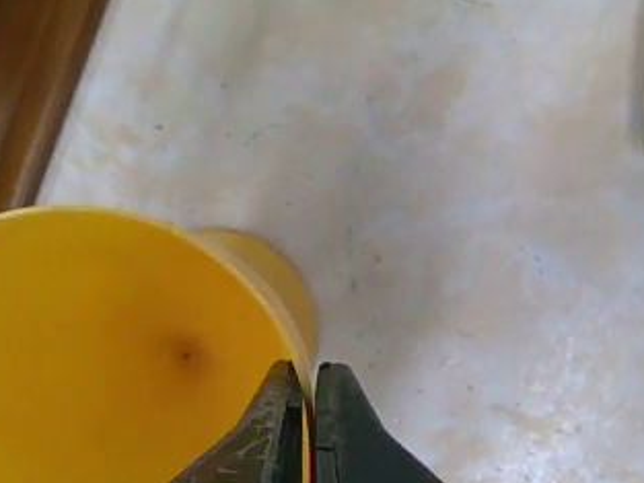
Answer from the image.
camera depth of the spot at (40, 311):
0.163m
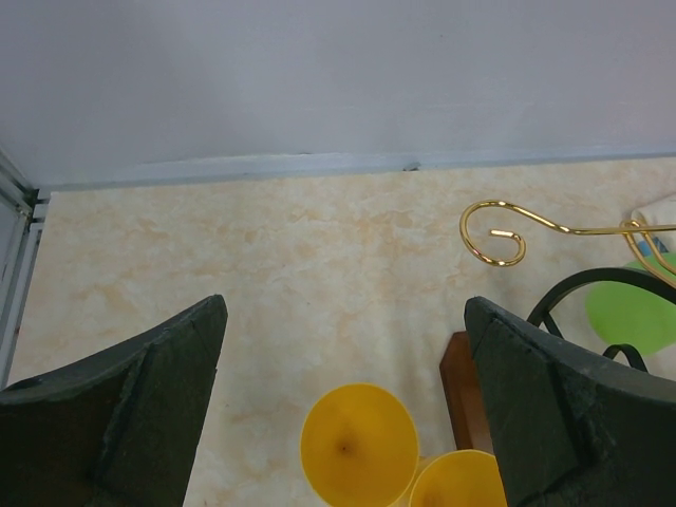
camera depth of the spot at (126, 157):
0.550m
